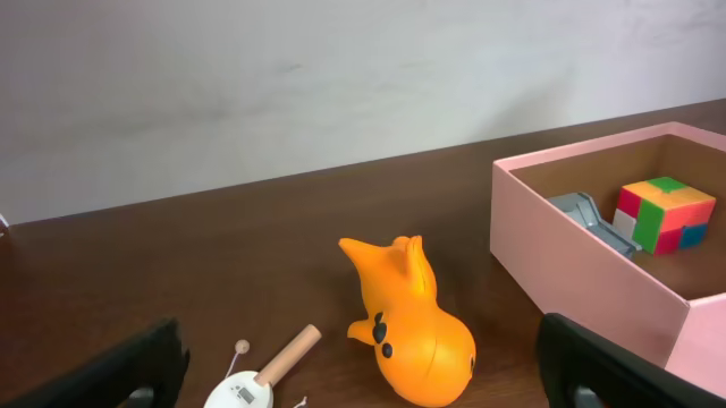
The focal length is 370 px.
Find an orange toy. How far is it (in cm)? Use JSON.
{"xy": [420, 338], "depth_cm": 22.4}
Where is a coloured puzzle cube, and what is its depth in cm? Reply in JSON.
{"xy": [664, 210], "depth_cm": 31.8}
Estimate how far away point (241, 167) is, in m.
0.61
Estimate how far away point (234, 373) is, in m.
0.29
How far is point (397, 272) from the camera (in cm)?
27.9
